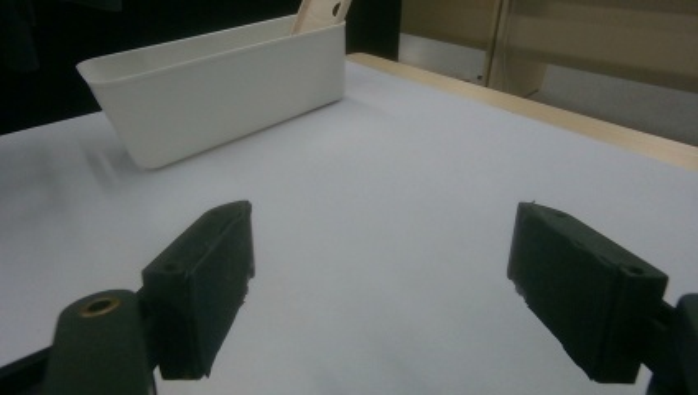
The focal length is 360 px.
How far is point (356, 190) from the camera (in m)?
0.31
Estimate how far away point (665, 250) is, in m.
0.24
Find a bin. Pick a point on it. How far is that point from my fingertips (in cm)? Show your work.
Where the fingertips would meet: at (377, 218), depth: about 11.2 cm
Bin: at (223, 86), depth: about 35.5 cm
Forward = object depth - fingertip depth = 35.5 - 11.2 = 24.3 cm
Right of the fingertips: about -13.4 cm
Down from the fingertips: about -11.7 cm
Total distance = sqrt(forward^2 + right^2 + down^2) = sqrt(24.3^2 + (-13.4)^2 + (-11.7)^2) = 30.1 cm
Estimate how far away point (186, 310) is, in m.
0.06
